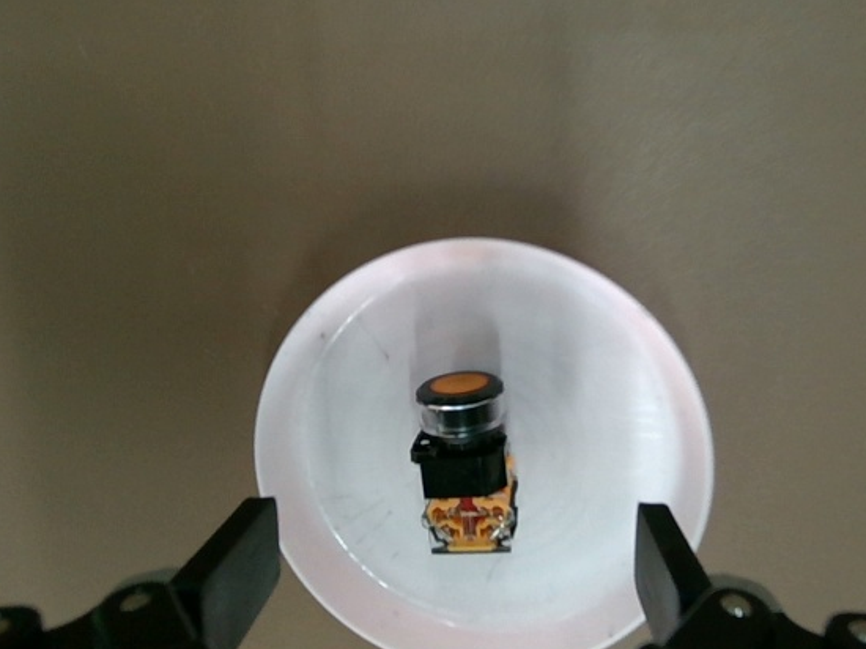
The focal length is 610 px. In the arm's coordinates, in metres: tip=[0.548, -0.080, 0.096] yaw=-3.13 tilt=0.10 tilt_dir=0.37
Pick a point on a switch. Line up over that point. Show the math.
Switch: pixel (463, 460)
Going straight down, the gripper lands at: (489, 425)
Error right in the picture ~ -0.009 m
Error up in the picture ~ -0.013 m
Picture right, in the arm's axes = (cos(yaw), sin(yaw)) = (cos(-3.13), sin(-3.13)) = (-1.000, -0.012)
Picture up, in the arm's axes = (-sin(yaw), cos(yaw)) = (0.012, -1.000)
Move = error right * picture right + error up * picture up = -0.009 * (-1.000, -0.012) + (-0.013) * (0.012, -1.000) = (0.009, 0.013) m
Target = tip + move = (0.548, -0.080) + (0.009, 0.013) = (0.557, -0.067) m
Length of the move = sqrt(0.009**2 + 0.013**2) = 0.016 m
Lined up already (within 0.02 m)? 0.016 < 0.02, so yes
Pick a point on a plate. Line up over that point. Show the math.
Plate: pixel (627, 370)
Going straight down, the gripper lands at: (489, 425)
Error right in the picture ~ 0.054 m
Error up in the picture ~ 0.015 m
Picture right, in the arm's axes = (cos(yaw), sin(yaw)) = (cos(-3.13), sin(-3.13)) = (-1.000, -0.012)
Picture up, in the arm's axes = (-sin(yaw), cos(yaw)) = (0.012, -1.000)
Move = error right * picture right + error up * picture up = 0.054 * (-1.000, -0.012) + 0.015 * (0.012, -1.000) = (-0.054, -0.016) m
Target = tip + move = (0.548, -0.080) + (-0.054, -0.016) = (0.494, -0.096) m
Length of the move = sqrt((-0.054)**2 + (-0.016)**2) = 0.056 m
Lined up already (within 0.02 m)? 0.056 >= 0.02, so no
